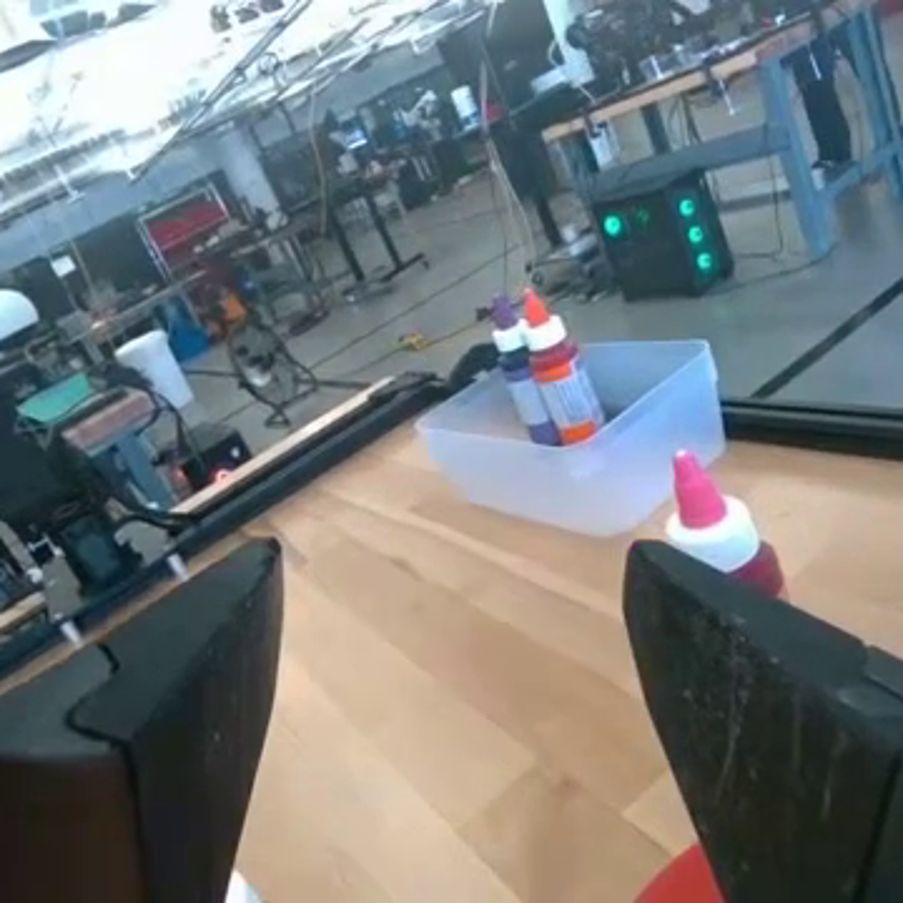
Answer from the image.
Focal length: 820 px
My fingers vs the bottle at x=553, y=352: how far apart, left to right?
right by 9.0 centimetres
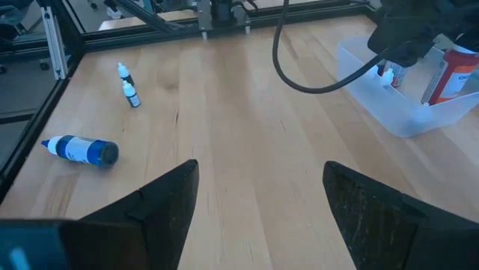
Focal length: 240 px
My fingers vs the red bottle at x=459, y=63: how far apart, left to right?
right by 23.8 centimetres
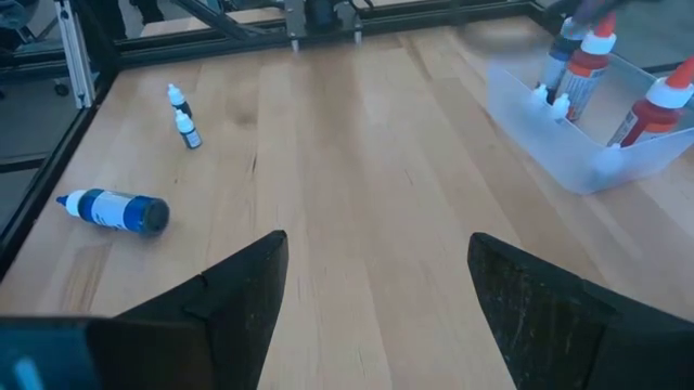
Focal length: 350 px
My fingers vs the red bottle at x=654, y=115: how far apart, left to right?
right by 25.5 centimetres
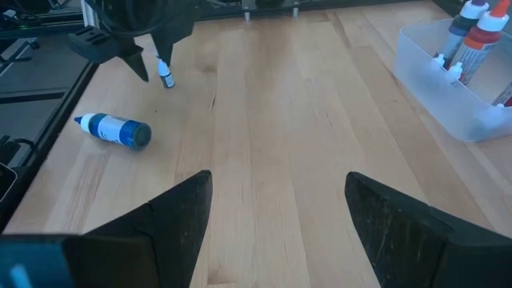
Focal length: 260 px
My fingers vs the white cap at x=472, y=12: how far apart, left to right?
right by 28.4 centimetres
